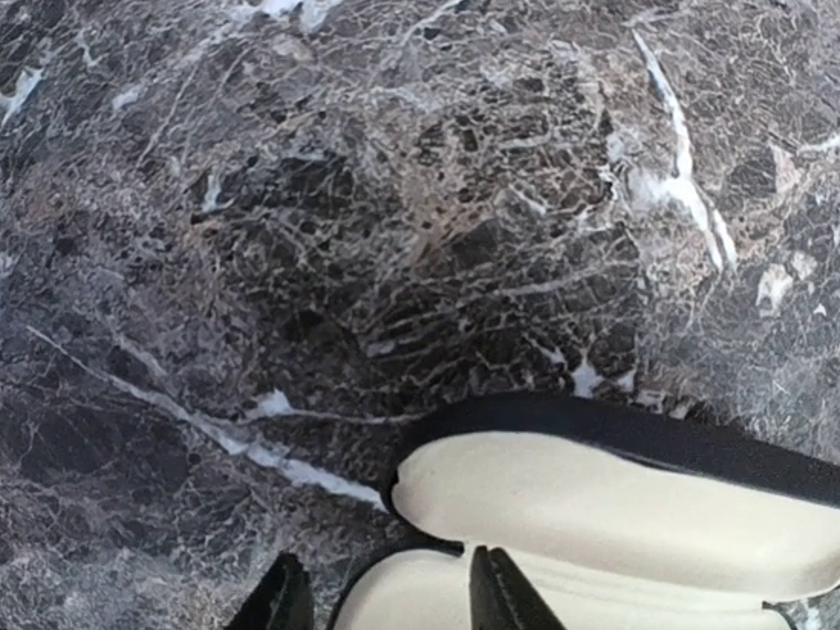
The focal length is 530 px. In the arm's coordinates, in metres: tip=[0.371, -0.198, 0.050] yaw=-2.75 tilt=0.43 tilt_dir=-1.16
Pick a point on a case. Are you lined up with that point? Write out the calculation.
Case: at (657, 529)
Spot straight below the gripper: (393, 508)
Gap right in the picture ~ 0.072 m
Gap up in the picture ~ -0.010 m
Picture right, in the arm's axes = (cos(yaw), sin(yaw)) = (cos(-2.75), sin(-2.75)) = (-0.924, -0.382)
Picture up, in the arm's axes = (-sin(yaw), cos(yaw)) = (0.382, -0.924)
Move = gap right * picture right + gap up * picture up = 0.072 * (-0.924, -0.382) + (-0.010) * (0.382, -0.924) = (-0.070, -0.018) m
Target = tip + move = (0.371, -0.198) + (-0.070, -0.018) = (0.301, -0.216) m
Distance to move = sqrt((-0.070)**2 + (-0.018)**2) = 0.072 m
Lined up (within 0.02 m)? 0.072 >= 0.02, so no
